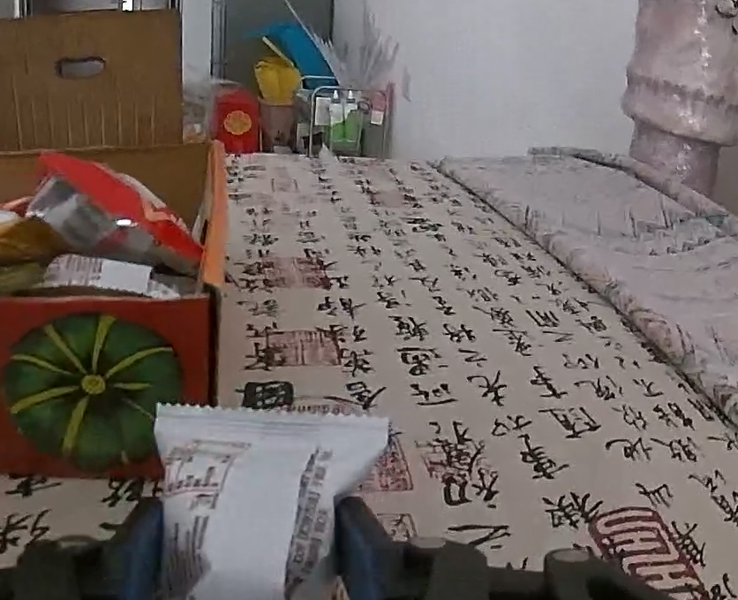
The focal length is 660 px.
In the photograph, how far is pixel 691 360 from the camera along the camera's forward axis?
31.7 centimetres

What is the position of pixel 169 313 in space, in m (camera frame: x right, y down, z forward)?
(-0.057, 0.003, 0.181)

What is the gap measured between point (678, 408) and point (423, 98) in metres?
1.610

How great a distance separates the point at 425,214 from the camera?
528 millimetres

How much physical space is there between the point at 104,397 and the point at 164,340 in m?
0.028

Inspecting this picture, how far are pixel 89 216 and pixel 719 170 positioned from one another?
2.191ft

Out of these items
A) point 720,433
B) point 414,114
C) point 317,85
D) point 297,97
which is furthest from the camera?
point 317,85

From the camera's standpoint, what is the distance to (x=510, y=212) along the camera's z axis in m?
0.538

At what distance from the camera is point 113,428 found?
0.637 feet

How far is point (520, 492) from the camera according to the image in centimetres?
22.6

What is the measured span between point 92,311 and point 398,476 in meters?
0.119

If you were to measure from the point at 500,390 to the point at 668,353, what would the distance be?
4.59 inches

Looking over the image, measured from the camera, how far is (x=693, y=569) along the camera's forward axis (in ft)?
0.638

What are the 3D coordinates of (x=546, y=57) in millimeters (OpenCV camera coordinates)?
(335, -439, 1116)

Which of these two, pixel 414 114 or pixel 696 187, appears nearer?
pixel 696 187

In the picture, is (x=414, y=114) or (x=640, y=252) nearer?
(x=640, y=252)

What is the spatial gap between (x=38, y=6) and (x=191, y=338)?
483.9cm

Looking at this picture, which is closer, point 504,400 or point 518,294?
point 504,400

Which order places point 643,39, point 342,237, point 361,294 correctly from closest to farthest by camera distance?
point 361,294
point 342,237
point 643,39

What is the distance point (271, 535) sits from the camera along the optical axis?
114 millimetres

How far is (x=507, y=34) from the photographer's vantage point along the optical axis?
4.150ft

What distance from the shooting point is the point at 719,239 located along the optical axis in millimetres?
498

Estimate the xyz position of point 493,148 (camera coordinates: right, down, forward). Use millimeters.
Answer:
(272, -321, 1366)
